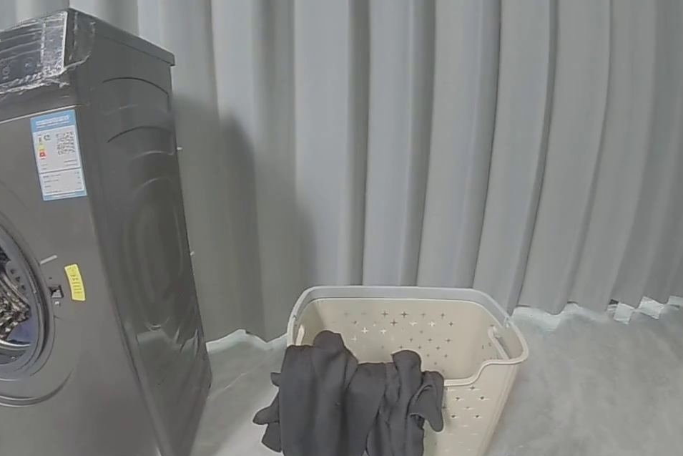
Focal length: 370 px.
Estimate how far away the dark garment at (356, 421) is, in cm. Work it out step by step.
True size ≈ 21.7 cm
Edges: (273, 401), (423, 437)
Size in the image = √((423 - 273)² + (437 - 401)²) = 154 px
Depth = focal length · true size / size in the image = 370 · 21.7 / 154 = 52.1 cm
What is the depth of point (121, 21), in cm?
80.0
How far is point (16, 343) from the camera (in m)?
0.61
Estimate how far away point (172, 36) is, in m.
0.81
